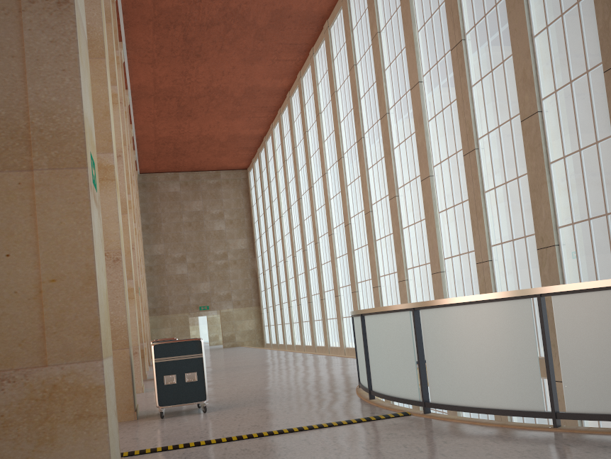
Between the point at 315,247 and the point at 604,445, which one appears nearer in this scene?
the point at 604,445

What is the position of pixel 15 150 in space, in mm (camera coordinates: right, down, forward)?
(-3065, -832, 6751)

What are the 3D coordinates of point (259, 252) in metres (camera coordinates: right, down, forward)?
(-4.36, 2.19, 59.93)

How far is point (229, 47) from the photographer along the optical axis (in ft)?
118

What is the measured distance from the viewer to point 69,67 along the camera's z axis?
7002mm

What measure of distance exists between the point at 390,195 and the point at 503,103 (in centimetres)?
884

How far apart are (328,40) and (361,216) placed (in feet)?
32.5

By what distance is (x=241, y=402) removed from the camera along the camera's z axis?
45.3ft

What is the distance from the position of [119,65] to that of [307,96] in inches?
571

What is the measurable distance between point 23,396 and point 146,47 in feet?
103

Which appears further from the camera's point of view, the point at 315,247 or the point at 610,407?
the point at 315,247

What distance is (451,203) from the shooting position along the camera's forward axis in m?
21.7

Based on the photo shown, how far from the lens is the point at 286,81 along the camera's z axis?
137 ft

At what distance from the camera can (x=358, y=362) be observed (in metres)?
13.8

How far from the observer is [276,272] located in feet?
174

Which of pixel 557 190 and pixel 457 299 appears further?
pixel 557 190

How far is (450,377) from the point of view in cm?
905

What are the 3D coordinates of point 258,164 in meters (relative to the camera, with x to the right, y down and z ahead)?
(-4.27, -5.81, 57.64)

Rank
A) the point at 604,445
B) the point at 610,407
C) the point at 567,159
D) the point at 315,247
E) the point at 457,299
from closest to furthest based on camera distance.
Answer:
1. the point at 604,445
2. the point at 610,407
3. the point at 457,299
4. the point at 567,159
5. the point at 315,247

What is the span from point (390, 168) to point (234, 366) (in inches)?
437

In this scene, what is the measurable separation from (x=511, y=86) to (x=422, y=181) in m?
6.23

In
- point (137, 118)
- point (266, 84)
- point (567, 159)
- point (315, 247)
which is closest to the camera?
point (567, 159)

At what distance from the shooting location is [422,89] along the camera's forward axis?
2340cm
